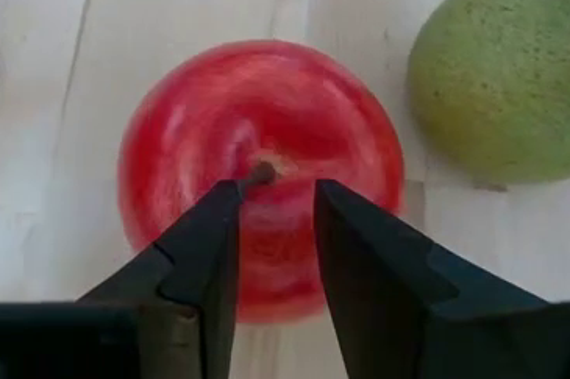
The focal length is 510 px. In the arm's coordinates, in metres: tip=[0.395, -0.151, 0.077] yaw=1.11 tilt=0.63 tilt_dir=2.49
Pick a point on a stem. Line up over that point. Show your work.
Stem: at (261, 169)
Spot straight below the gripper: (263, 209)
Error right in the image ~ 0.000 m
Error up in the image ~ 0.010 m
Image right, in the arm's axes = (cos(yaw), sin(yaw)) = (cos(1.11), sin(1.11)) = (0.445, 0.896)
Image up, in the arm's axes = (-sin(yaw), cos(yaw)) = (-0.896, 0.445)
Move = error right * image right + error up * image up = 0.000 * (0.445, 0.896) + 0.010 * (-0.896, 0.445) = (-0.009, 0.004) m
New position = tip + move = (0.395, -0.151) + (-0.009, 0.004) = (0.386, -0.147) m
Distance to move = sqrt((-0.009)**2 + 0.004**2) = 0.010 m
Lined up before moving (within 0.02 m)? 0.010 < 0.02, so yes
